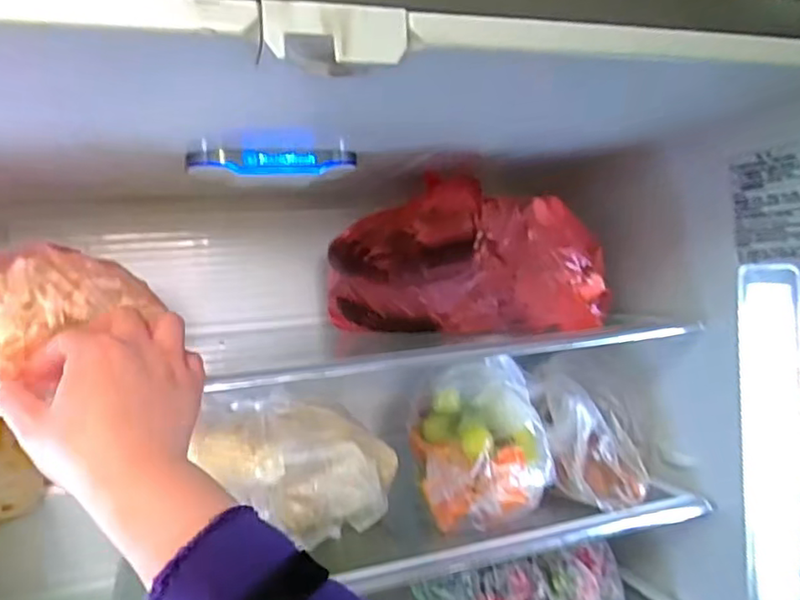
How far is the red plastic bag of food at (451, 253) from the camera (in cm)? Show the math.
Edge pixels: (326, 253), (603, 253)
Actual span ≈ 26.9 cm
Span in the image = 603 - 326 = 277 px
Focal length ≈ 630 px
Distance from the camera = focal length · actual span / span in the image = 630 · 26.9 / 277 = 61.2 cm
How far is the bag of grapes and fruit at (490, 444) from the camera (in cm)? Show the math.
Edge pixels: (458, 365), (499, 523)
Actual span ≈ 14.6 cm
Span in the image = √((499 - 458)² + (523 - 365)²) = 163 px
Distance from the camera = focal length · actual span / span in the image = 630 · 14.6 / 163 = 56.4 cm
